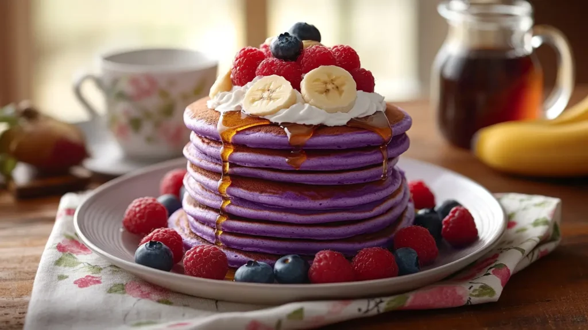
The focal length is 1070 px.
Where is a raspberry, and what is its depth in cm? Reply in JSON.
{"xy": [374, 264], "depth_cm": 54.5}
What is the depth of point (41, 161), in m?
0.758
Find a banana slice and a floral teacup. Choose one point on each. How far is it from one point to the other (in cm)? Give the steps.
Banana slice: pixel (269, 96), depth ≈ 56.5 cm
Floral teacup: pixel (150, 97), depth ≈ 77.4 cm
Difference across the image ≈ 9.2 cm
Depth difference = 77.4 - 56.5 = 20.9 cm
Total distance = √(difference across the image² + depth difference²) = √(9.2² + 20.9²) = 22.8 cm
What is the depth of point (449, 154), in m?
0.839
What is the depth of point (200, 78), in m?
0.779
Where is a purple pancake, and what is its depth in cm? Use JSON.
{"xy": [304, 244], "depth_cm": 56.6}
